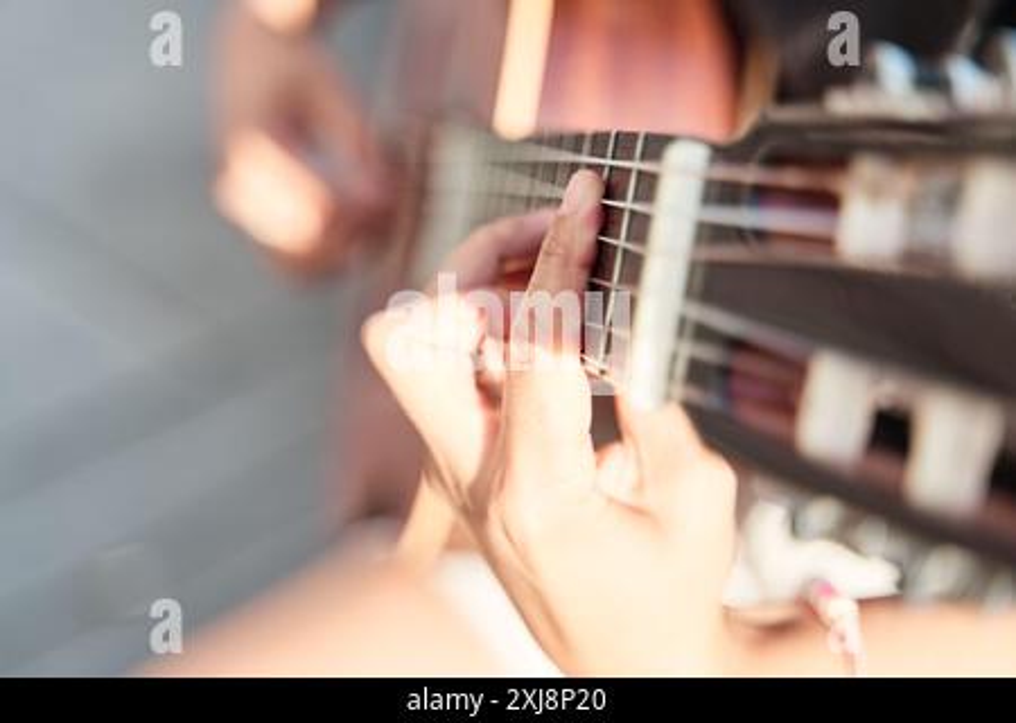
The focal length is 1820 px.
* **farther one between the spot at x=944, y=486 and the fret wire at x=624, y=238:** The fret wire at x=624, y=238
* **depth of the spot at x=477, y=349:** 417 millimeters
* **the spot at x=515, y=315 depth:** 398 millimeters
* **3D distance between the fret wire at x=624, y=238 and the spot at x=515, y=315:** 39 millimeters
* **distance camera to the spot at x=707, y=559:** 391 millimeters
